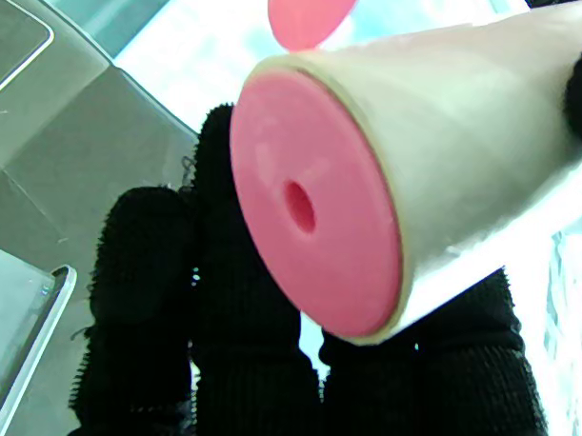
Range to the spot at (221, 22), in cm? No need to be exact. 62
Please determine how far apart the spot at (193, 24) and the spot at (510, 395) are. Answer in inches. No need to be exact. 23
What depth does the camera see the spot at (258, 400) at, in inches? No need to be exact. 4
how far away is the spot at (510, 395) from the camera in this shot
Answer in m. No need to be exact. 0.10
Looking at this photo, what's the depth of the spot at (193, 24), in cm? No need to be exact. 60
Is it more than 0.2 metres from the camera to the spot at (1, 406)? Yes.
